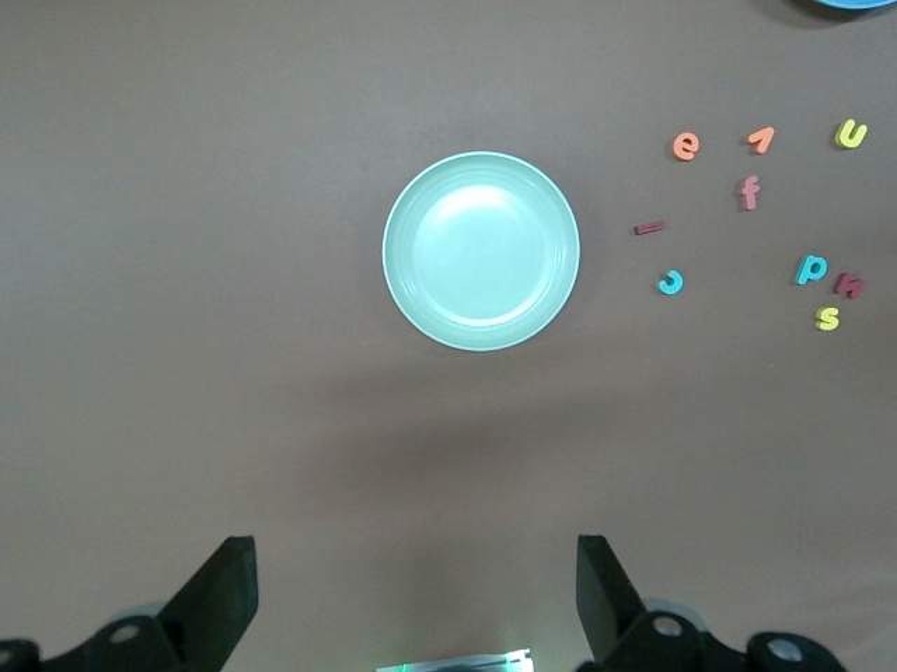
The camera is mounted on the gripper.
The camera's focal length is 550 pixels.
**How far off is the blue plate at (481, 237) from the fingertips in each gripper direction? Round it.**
right by 4 cm, up by 14 cm, forward by 41 cm

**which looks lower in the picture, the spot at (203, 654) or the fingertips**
the spot at (203, 654)

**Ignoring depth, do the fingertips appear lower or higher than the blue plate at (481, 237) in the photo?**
lower

